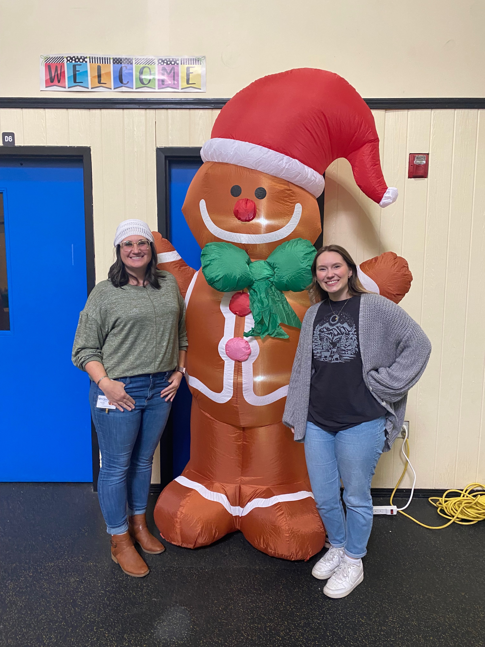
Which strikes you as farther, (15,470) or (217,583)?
(15,470)

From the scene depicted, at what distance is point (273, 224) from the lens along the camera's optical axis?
171 cm

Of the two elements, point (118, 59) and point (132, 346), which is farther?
point (118, 59)

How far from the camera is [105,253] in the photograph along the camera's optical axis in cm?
228

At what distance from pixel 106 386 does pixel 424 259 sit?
1.76 metres

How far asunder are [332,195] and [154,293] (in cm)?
117

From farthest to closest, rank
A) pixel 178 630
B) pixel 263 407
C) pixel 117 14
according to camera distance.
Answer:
pixel 117 14 → pixel 263 407 → pixel 178 630

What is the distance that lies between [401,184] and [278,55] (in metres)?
0.93

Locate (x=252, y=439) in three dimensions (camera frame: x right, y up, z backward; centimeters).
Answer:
(5, -52, -184)

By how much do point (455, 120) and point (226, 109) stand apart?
4.19 ft

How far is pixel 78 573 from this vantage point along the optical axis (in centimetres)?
173

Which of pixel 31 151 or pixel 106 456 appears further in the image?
pixel 31 151

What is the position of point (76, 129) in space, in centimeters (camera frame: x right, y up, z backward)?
(-90, 105, -221)

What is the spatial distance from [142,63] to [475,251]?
2.05 metres

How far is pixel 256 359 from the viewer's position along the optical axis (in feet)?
5.80

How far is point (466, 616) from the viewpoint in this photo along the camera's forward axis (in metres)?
1.53

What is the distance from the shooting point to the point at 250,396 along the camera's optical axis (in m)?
1.77

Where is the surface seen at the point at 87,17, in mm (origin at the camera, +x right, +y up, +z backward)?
(-814, 1600, -2145)

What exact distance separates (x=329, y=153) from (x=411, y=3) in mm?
1099

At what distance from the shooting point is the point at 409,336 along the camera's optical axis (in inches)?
58.2

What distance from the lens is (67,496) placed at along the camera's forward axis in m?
2.36

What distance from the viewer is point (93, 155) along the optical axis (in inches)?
87.6

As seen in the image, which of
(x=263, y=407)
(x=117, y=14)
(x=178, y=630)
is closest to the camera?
(x=178, y=630)
